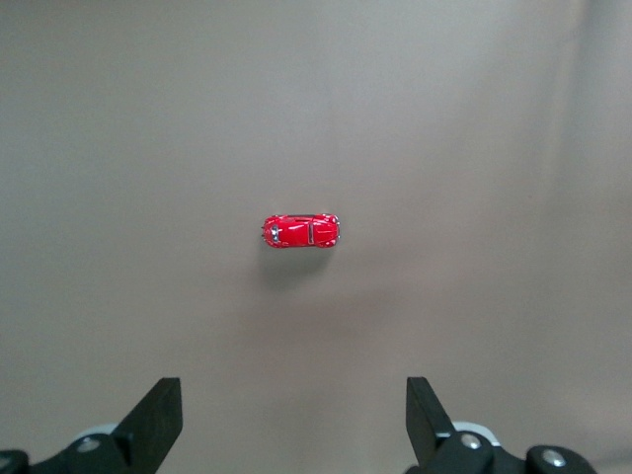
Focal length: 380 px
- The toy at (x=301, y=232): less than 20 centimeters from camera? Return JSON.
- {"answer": false}
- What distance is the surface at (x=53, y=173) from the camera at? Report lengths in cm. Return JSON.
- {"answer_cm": 54.4}
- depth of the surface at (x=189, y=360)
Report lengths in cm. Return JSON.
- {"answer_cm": 60.4}
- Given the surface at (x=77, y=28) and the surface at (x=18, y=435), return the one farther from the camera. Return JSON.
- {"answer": "surface at (x=18, y=435)"}
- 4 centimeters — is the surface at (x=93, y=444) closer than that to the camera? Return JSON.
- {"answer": false}
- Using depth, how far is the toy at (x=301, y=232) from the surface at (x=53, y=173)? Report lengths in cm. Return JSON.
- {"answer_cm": 36.7}
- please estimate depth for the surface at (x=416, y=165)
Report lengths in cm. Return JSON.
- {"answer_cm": 54.5}
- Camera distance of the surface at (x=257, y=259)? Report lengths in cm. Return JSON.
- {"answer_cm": 57.2}
